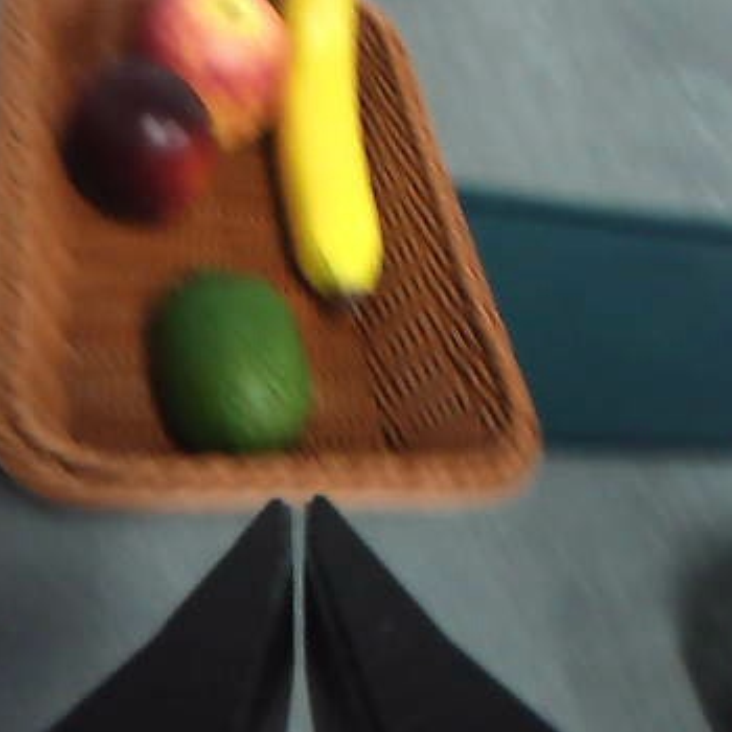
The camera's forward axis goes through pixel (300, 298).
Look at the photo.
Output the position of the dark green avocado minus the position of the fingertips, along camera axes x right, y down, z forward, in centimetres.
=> -2.4, -0.7, 19.8
